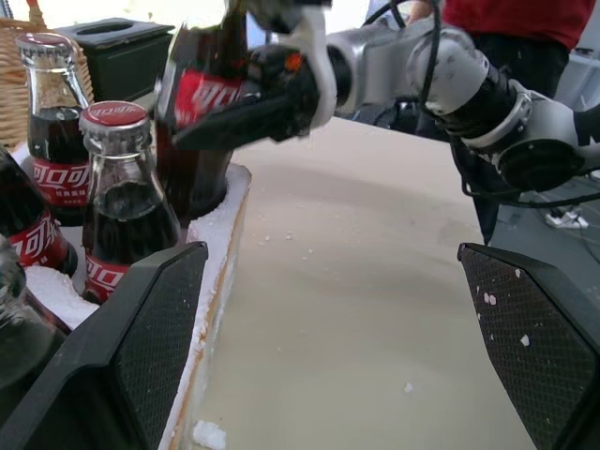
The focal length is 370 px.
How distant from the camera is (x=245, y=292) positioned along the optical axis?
320 mm

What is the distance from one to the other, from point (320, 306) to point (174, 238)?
16.4 centimetres

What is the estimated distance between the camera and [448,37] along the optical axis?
0.272 meters

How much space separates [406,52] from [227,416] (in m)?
0.286

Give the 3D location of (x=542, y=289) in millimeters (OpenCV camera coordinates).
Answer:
(46, 12, 70)

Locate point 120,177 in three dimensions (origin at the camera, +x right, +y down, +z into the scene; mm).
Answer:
(-80, -21, 163)

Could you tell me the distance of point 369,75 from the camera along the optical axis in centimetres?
27.5

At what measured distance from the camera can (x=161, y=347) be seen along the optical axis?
2.81 inches

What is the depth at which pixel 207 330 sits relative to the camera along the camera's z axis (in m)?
0.181

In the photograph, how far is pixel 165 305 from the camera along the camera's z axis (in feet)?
0.241

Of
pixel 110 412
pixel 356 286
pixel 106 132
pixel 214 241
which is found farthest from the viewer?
pixel 356 286

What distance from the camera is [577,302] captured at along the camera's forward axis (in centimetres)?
6.6

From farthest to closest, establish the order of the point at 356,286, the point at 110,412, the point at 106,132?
1. the point at 356,286
2. the point at 106,132
3. the point at 110,412

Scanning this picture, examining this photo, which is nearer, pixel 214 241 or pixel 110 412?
pixel 110 412

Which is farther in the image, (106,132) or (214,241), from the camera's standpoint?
(214,241)

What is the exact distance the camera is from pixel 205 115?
20.3cm

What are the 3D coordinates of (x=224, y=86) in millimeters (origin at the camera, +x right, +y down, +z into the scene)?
(-41, -76, 201)

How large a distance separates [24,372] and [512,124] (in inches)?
13.78

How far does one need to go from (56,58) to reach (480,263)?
240 mm

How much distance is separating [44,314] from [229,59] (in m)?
0.147

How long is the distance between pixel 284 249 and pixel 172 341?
0.296 meters

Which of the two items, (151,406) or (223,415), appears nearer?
(151,406)

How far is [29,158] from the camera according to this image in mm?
236
